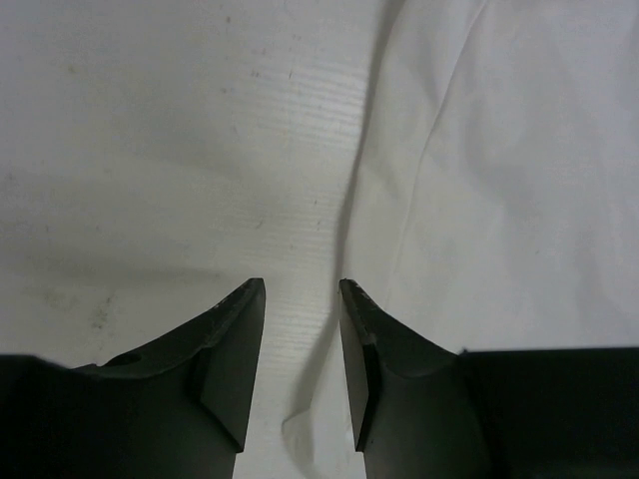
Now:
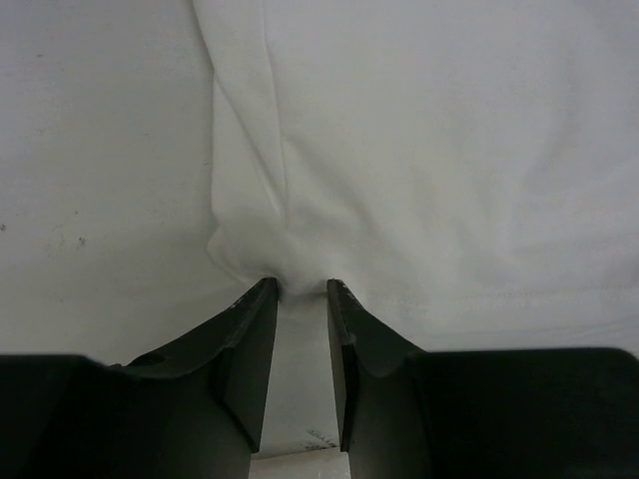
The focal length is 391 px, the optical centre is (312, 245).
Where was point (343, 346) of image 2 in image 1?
on the gripper
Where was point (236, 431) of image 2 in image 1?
on the gripper
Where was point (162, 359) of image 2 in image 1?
on the gripper
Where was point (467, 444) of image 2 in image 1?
on the gripper
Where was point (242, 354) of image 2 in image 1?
on the gripper
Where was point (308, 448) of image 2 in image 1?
out of view
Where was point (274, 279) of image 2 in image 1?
moved
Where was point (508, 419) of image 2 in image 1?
on the gripper
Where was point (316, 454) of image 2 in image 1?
out of view
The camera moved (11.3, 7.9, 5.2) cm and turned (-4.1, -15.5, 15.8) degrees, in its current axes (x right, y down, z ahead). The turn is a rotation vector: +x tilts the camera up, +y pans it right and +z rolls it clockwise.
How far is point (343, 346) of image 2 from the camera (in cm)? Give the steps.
Same point in image 1: it moves with the camera, so can't triangulate
Estimated depth ≈ 8.3 cm
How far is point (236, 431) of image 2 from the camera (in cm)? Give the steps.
Same point in image 1: it moves with the camera, so can't triangulate
Estimated depth ≈ 8.2 cm
